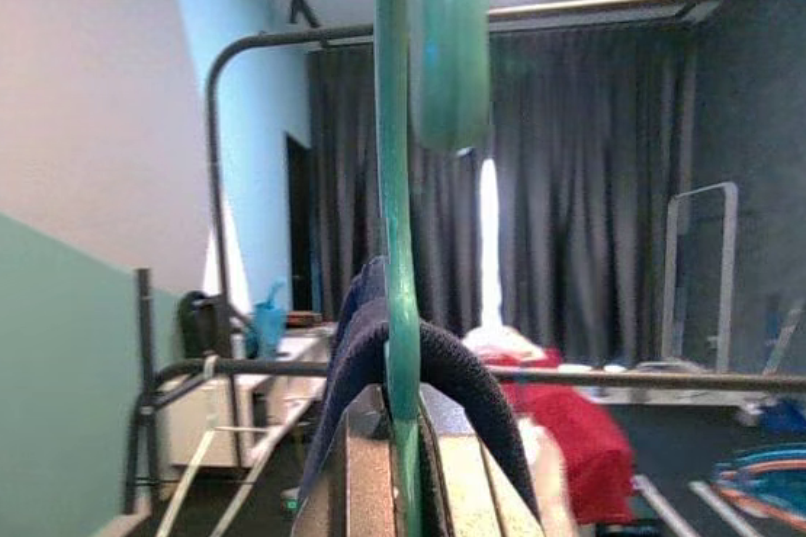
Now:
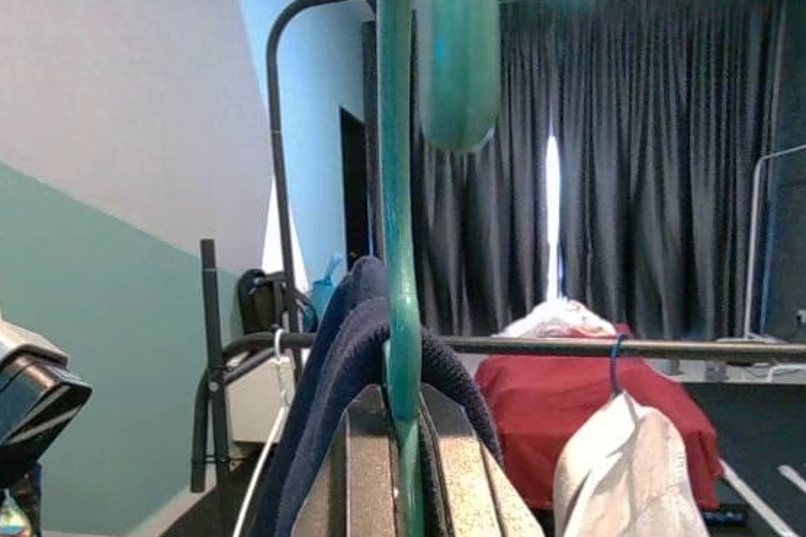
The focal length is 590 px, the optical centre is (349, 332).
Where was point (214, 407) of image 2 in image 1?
[147, 430]
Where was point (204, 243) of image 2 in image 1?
[139, 271]
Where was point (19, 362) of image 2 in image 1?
moved
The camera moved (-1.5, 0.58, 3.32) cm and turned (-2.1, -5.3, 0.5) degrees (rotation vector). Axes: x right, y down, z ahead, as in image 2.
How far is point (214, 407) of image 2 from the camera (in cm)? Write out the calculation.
In image 1: (147, 430)
Lens distortion: small
Corrected for the turn = (147, 430) rotated by (2.1, 5.3, -0.5) degrees = (208, 407)
Parallax in x = 208 − 214 = -6 px, too small to triangulate
Estimated depth ≈ 75.2 cm
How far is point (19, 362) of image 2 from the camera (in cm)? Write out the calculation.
In image 1: it moved, so can't triangulate
Estimated depth ≈ 15.9 cm
